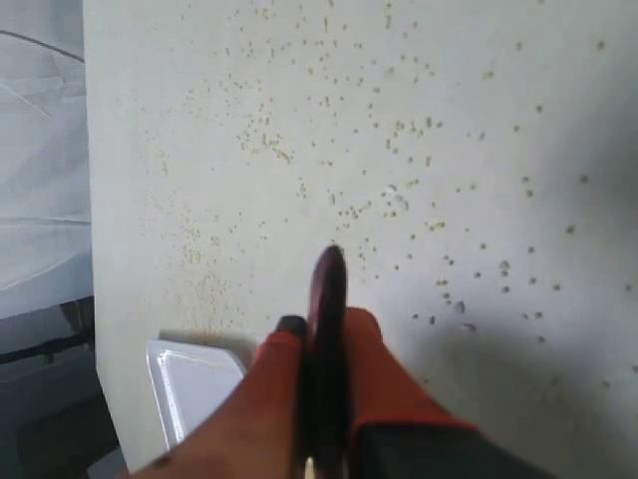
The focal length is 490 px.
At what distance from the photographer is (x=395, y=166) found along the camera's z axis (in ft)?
0.558

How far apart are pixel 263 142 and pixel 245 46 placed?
4.6 cm

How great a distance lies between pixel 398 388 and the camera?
0.277ft

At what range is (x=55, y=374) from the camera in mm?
1567

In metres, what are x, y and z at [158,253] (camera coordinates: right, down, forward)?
(-0.142, 0.031, 0.437)

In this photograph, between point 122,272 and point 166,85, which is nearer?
point 166,85

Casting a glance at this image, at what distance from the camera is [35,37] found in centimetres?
60.8

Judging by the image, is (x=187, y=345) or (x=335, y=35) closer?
(x=335, y=35)

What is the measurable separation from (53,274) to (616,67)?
961 mm

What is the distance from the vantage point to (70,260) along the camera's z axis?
0.891 m

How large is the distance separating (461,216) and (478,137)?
0.025 m

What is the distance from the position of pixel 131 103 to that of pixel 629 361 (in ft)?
1.298

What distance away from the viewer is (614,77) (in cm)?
10.9

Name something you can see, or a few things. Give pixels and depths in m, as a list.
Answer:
- dark spoon (330, 289): 0.089 m

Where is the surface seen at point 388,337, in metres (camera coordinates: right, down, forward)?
(0.028, 0.046, 0.192)

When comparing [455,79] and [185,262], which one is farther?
[185,262]

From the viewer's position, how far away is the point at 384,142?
0.566 feet

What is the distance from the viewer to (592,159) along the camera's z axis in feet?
0.382
